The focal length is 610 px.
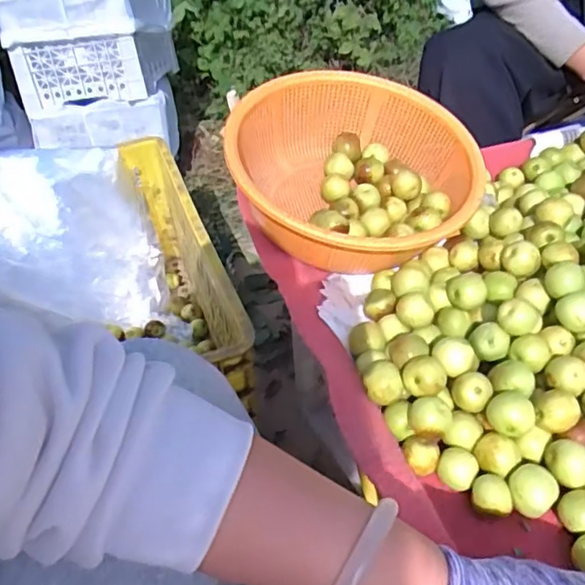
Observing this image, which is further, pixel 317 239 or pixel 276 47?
pixel 276 47

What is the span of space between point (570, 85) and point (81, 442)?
1102 millimetres

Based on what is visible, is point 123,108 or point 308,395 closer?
point 308,395

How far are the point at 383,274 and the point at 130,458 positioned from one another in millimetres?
386

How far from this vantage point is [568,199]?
24.95 inches

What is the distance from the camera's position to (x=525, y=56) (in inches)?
36.20

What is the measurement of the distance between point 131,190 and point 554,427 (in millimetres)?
850

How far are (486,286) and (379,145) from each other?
259 millimetres

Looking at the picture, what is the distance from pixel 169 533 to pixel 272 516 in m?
0.051

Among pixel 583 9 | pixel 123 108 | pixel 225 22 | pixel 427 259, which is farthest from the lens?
pixel 225 22

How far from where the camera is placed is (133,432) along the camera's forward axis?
0.290 m

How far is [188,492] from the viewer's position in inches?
11.61

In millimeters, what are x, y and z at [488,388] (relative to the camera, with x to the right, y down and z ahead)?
(155, 76, 484)

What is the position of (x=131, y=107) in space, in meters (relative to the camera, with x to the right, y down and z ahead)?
(-0.362, -0.416, 1.369)

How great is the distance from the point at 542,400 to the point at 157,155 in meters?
0.793

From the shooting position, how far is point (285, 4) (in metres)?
1.941

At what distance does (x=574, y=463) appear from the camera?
448 mm

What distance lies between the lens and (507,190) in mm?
722

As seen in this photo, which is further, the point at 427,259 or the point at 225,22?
the point at 225,22

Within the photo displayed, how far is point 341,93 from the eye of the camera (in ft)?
2.370

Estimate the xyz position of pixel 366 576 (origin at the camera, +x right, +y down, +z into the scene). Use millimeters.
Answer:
(36, 140, 301)

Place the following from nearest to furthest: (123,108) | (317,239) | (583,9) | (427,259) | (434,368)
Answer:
1. (434,368)
2. (317,239)
3. (427,259)
4. (583,9)
5. (123,108)

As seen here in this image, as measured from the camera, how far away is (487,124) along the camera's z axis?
0.960m
